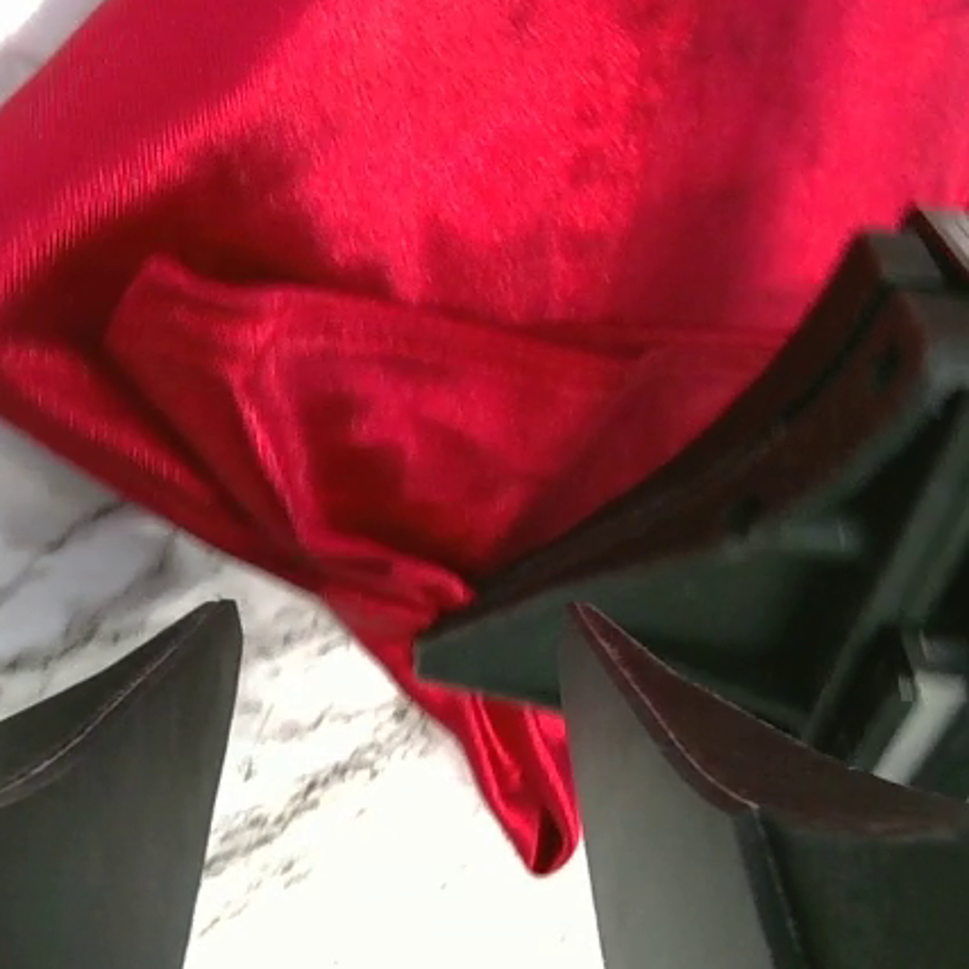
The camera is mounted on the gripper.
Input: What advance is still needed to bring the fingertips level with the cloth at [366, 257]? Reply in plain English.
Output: Projected onto the approach axis, the distance from the fingertips to the cloth comes to 1.9 inches.
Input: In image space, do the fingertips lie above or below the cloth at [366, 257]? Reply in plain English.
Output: The fingertips appear below the cloth at [366, 257] in the shot.
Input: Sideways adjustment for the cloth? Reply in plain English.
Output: To line the gripper up with the cloth, it needs to move 0.2 inches left.
